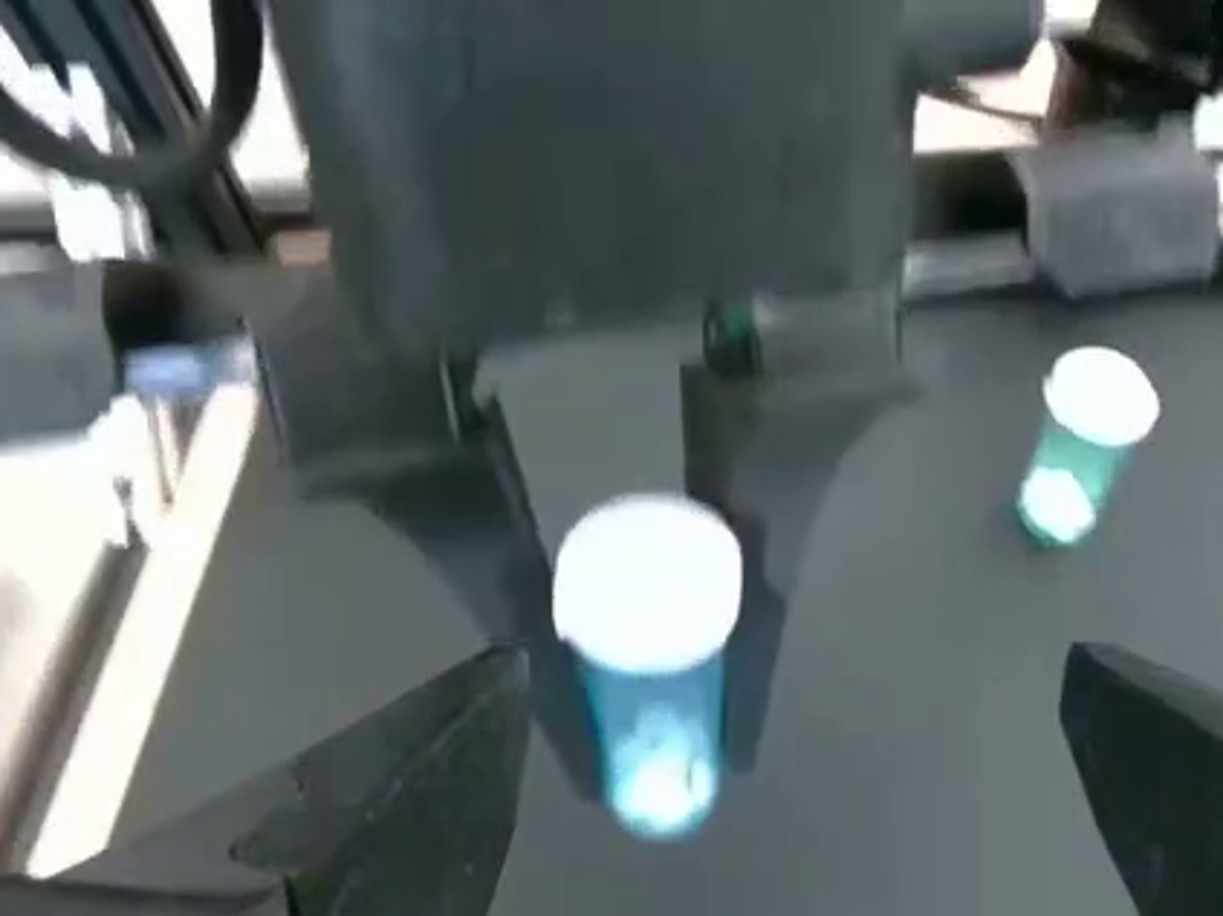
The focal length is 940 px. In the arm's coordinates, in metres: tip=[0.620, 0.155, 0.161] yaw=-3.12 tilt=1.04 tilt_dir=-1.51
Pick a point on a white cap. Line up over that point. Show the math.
White cap: pixel (649, 562)
Spot straight below the gripper: (798, 678)
Offset right in the image ≈ -0.019 m
Offset up in the image ≈ 0.022 m
Image right, in the arm's axes = (cos(yaw), sin(yaw)) = (cos(-3.12), sin(-3.12)) = (-1.000, -0.022)
Image up, in the arm's axes = (-sin(yaw), cos(yaw)) = (0.022, -1.000)
Move = offset right · image right + offset up · image up = -0.019 · (-1.000, -0.022) + 0.022 · (0.022, -1.000) = (0.019, -0.022) m
New position = tip + move = (0.620, 0.155) + (0.019, -0.022) = (0.639, 0.133) m
Distance to move = √(0.019² + (-0.022)²) = 0.029 m
Lined up before the move (within 0.02 m)? 0.029 ≥ 0.02, so no
